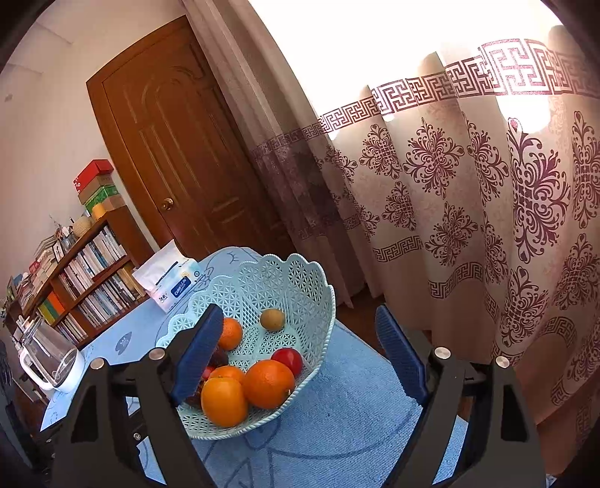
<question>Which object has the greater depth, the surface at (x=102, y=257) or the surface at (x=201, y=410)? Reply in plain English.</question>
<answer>The surface at (x=102, y=257) is the more distant one.</answer>
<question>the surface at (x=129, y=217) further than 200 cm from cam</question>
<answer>no</answer>
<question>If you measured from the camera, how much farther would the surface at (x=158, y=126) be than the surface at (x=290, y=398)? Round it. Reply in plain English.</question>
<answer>The surface at (x=158, y=126) is 93 cm farther back.</answer>
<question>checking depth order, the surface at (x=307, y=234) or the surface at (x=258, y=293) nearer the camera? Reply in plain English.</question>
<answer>The surface at (x=258, y=293).</answer>
